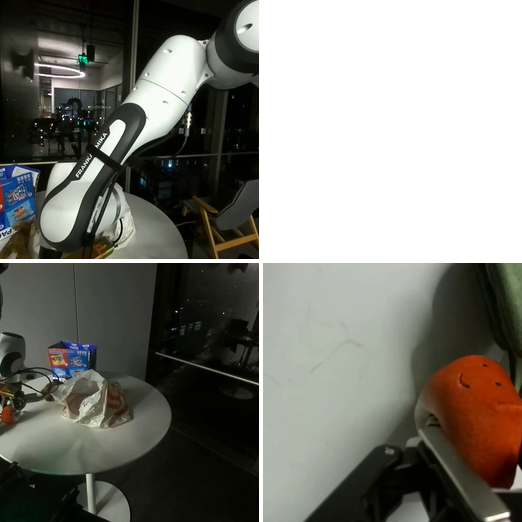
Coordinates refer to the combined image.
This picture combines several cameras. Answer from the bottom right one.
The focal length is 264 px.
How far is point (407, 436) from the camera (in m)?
0.212
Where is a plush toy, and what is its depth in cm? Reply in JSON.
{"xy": [475, 414], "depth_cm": 12.4}
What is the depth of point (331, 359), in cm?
18.1
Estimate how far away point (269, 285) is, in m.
0.160
